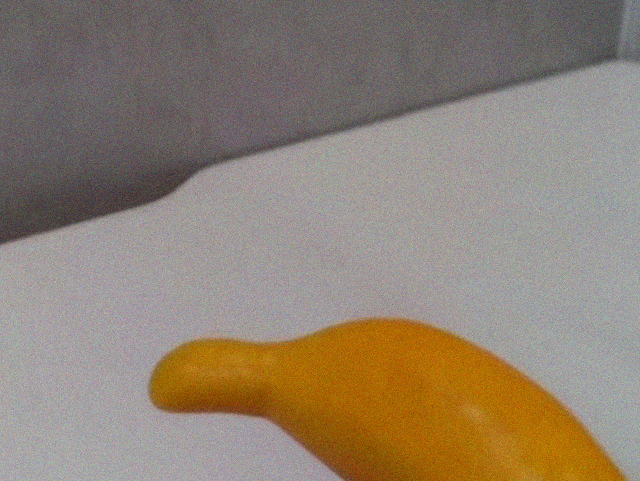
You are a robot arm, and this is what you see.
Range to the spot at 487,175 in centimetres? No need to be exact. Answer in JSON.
{"answer_cm": 61}
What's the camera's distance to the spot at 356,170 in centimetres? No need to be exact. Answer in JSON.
{"answer_cm": 61}
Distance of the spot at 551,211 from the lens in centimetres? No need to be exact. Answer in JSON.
{"answer_cm": 57}
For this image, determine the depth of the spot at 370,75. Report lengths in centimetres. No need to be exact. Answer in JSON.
{"answer_cm": 66}
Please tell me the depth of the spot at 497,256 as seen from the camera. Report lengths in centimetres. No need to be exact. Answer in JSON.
{"answer_cm": 53}
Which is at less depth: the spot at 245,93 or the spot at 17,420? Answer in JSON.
{"answer": "spot at 17,420"}
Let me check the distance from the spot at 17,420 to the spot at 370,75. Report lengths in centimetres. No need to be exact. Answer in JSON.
{"answer_cm": 33}
